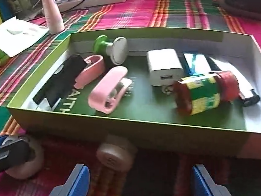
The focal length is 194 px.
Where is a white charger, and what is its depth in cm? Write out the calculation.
Position in the image: (164, 66)
Edges: (148, 69), (182, 65)
Apparent span = √((182 − 148)² + (69 − 65)²) = 34 px
Physical span ≈ 3.4 cm
Distance from the camera = focal length × physical span ÷ apparent span = 194 × 3.4 ÷ 34 = 19.4 cm
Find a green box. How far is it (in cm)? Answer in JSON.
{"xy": [205, 137], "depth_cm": 12.1}
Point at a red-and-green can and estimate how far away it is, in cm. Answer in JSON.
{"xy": [204, 95], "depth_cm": 14.6}
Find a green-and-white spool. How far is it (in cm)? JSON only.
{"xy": [112, 47], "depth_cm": 20.4}
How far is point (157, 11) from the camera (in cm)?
34.9
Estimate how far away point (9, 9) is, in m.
0.508
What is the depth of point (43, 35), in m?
0.350
